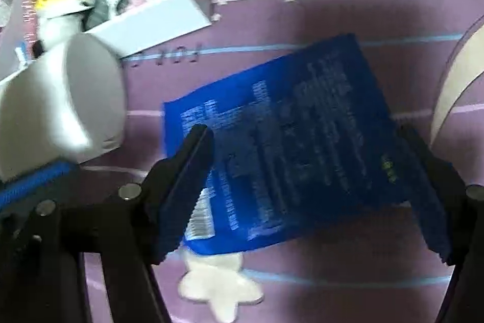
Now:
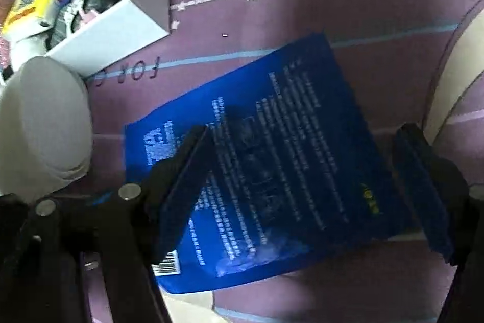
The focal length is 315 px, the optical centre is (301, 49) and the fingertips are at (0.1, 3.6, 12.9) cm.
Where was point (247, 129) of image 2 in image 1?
[286, 109]
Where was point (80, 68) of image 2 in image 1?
[119, 49]
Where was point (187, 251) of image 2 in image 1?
[221, 217]
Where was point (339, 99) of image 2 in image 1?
[366, 87]
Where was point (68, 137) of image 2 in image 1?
[105, 110]
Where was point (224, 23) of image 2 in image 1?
[264, 19]
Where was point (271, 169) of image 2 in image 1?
[306, 142]
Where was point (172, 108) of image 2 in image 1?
[213, 89]
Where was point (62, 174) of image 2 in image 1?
[95, 144]
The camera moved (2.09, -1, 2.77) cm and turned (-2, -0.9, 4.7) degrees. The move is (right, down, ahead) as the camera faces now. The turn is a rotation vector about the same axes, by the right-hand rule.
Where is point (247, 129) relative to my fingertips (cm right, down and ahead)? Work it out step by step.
Match in image 1: (286, 109)
Lens distortion: small
Without the rotation = (286, 109) rotated by (2, 0.9, -4.7) degrees = (296, 98)
Disparity in x = 296 - 247 = 49 px
Pixels from centre = 296 - 301 = -5 px
Depth = (focal length * move right - pixels from centre * move ahead) / disparity = (315 * 2.09 - (-5) * 2.77) / 49 = (658.35 - (-13.85)) / 49 = 672.2 / 49 = 13.7 cm
Right of the camera = (x - centre x) * depth / focal length = (247 - 301) * 13.7 / 315 = -2.3 cm
Down from the camera = (y - centre y) * depth / focal length = (129 - 49) * 13.7 / 315 = 3.5 cm
From the fingertips = (right, down, depth) - fingertips = (-2.3, 3.5, 13.7) - (0.1, 3.6, 12.9) = (-2.4, -0.1, 0.8) cm
Between the fingers? maybe
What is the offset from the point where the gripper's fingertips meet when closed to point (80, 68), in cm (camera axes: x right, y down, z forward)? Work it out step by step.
Match in image 1: (119, 49)
Lens distortion: too large to triangulate
Estimated depth ~ 17.4 cm
Right of the camera ~ -14.9 cm
Down from the camera ~ 1.3 cm
From the fingertips = (right, down, depth) - fingertips = (-14.9, 1.3, 17.4) - (0.1, 3.6, 12.9) = (-15.0, -2.3, 4.5) cm
Between the fingers? no
